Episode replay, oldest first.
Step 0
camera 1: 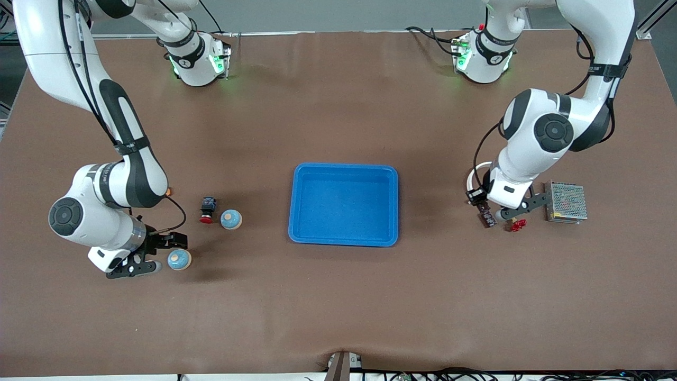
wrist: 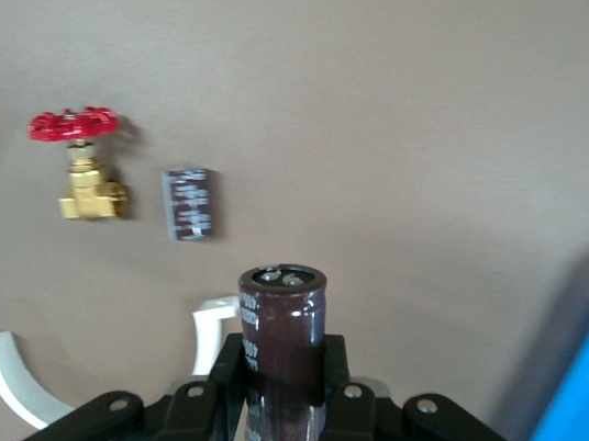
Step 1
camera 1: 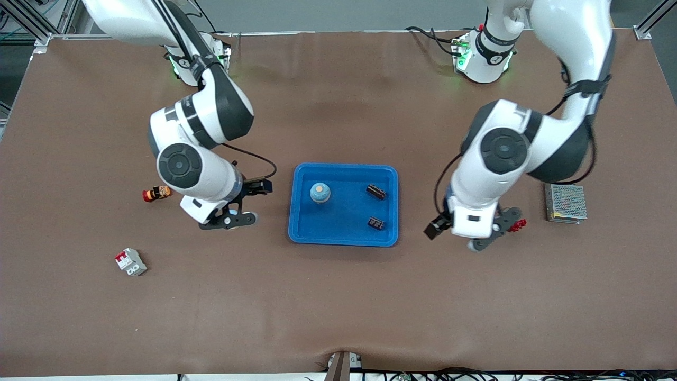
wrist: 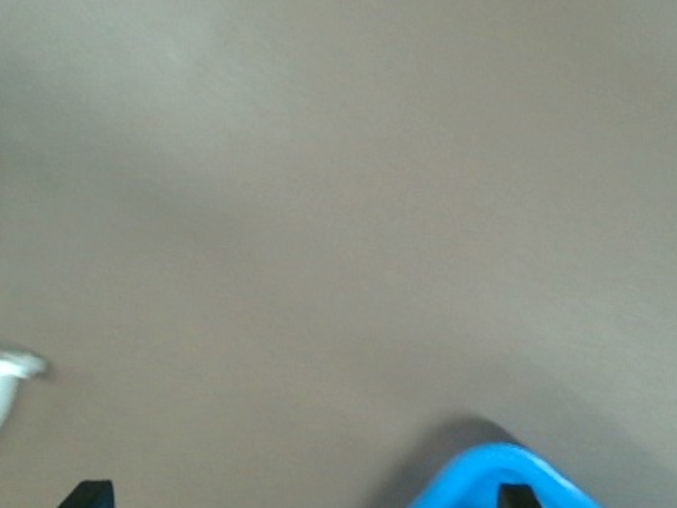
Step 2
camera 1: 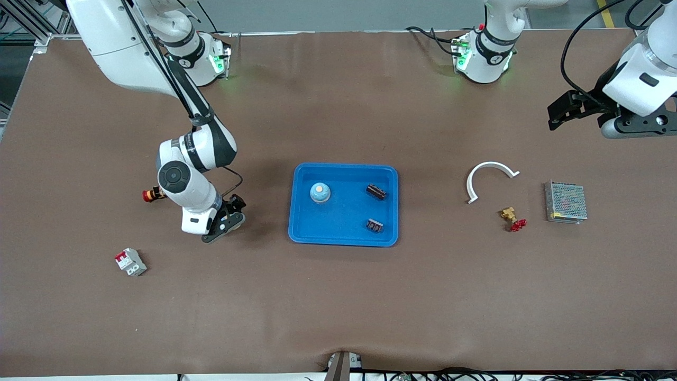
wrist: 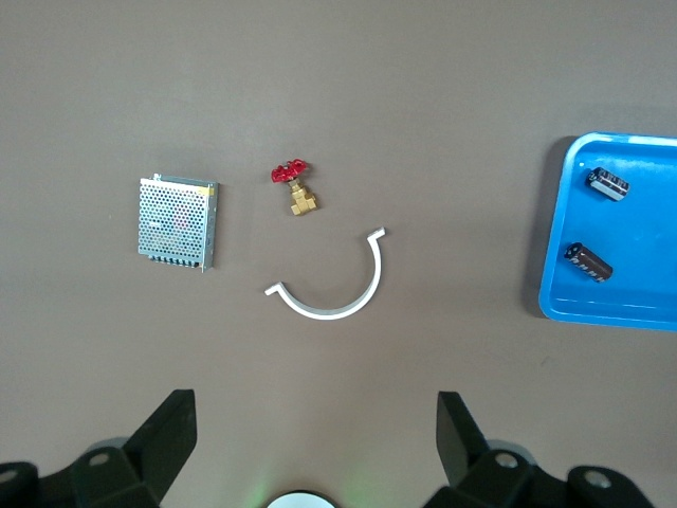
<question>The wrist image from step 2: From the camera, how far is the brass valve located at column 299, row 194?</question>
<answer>576 millimetres, roughly.</answer>
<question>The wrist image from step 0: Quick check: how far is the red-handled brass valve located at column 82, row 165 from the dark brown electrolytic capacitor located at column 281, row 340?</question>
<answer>Straight line: 207 millimetres.</answer>
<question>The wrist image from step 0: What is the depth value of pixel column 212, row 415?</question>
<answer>Close to 109 millimetres.</answer>
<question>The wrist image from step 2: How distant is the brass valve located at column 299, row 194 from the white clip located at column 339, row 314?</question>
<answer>approx 185 millimetres</answer>
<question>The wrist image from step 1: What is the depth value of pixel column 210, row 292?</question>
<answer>400 millimetres from the camera.</answer>
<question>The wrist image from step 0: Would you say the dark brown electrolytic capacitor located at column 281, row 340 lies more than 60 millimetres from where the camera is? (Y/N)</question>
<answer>Y</answer>
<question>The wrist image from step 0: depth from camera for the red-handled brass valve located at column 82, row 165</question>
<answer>Its depth is about 278 millimetres.</answer>
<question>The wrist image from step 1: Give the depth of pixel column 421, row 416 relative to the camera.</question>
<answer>400 millimetres, roughly.</answer>
